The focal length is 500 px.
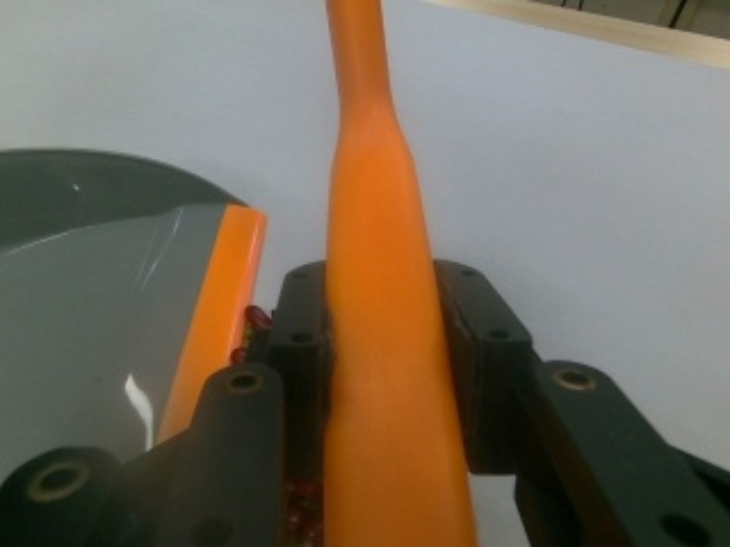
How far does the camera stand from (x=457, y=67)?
0.297 m

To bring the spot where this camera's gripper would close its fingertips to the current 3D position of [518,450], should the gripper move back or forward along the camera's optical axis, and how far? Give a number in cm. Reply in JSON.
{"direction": "back", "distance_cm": 3.8}

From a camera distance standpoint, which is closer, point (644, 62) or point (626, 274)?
point (626, 274)

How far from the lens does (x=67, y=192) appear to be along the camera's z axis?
0.655ft

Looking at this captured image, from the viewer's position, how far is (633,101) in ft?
0.898

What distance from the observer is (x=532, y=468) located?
0.069m

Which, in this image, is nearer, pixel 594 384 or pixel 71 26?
pixel 594 384

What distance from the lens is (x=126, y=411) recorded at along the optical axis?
0.149 metres

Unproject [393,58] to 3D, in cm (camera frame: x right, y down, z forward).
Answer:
(1.7, -13.2, 30.5)

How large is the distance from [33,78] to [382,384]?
0.322 meters

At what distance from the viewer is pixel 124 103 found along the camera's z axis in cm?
26.9

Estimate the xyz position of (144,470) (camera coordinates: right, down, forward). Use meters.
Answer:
(-0.028, 0.025, 0.061)

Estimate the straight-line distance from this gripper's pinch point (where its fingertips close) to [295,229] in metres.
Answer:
0.099

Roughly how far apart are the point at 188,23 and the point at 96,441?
11.98 inches

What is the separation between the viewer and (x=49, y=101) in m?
0.271

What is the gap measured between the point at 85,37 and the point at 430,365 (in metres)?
0.362

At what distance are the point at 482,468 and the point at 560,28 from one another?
1.274ft

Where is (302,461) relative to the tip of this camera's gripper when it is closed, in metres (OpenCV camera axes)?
(-0.012, 0.023, -0.035)

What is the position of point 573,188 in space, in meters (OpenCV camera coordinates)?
(0.092, -0.038, 0.224)

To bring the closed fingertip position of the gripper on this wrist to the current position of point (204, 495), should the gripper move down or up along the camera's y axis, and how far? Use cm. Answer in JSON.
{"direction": "down", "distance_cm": 1.6}

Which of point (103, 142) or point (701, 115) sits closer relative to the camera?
point (103, 142)

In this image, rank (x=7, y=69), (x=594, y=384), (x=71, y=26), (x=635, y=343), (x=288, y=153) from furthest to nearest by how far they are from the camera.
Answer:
1. (x=71, y=26)
2. (x=7, y=69)
3. (x=288, y=153)
4. (x=635, y=343)
5. (x=594, y=384)

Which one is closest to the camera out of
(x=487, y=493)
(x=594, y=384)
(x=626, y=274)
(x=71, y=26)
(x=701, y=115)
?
(x=594, y=384)

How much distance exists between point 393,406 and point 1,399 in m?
0.142

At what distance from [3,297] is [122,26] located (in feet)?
0.813

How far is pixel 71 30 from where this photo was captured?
33.3cm

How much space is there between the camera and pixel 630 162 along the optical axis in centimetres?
23.7
